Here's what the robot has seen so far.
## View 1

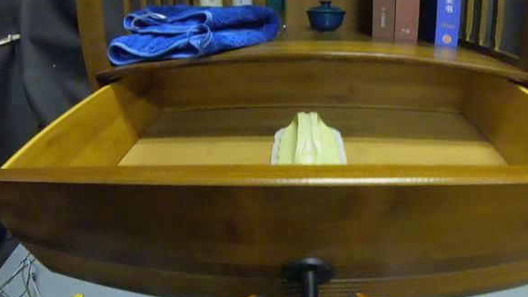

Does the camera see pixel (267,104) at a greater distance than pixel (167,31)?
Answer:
Yes
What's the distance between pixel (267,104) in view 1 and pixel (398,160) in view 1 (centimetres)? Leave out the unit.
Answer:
21.8
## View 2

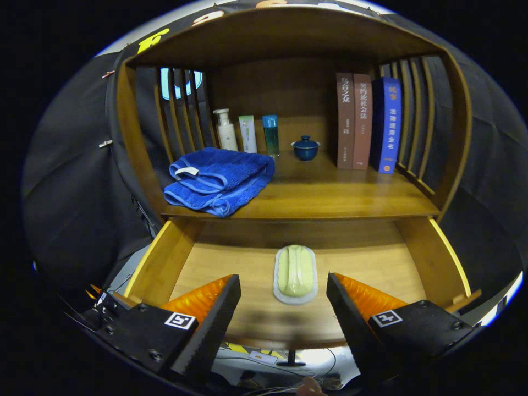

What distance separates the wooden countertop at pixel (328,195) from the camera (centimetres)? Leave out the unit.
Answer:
29.7
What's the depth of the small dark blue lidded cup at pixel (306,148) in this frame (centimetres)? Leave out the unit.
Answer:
41.0
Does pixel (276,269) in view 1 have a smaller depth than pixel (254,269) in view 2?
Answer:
Yes
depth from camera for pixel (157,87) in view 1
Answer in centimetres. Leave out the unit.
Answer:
43.7
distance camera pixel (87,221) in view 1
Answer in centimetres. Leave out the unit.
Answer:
14.6
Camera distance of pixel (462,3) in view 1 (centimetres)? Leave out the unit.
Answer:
36.6
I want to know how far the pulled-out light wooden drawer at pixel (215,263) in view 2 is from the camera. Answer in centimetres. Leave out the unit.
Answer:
33.9
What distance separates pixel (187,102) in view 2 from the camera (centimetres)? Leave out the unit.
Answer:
36.6
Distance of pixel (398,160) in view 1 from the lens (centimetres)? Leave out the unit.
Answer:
29.7
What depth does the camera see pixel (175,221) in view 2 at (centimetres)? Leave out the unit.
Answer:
33.3
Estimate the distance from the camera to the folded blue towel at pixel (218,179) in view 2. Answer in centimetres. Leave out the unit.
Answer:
29.8
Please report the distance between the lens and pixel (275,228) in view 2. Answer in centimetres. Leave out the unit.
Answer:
40.0
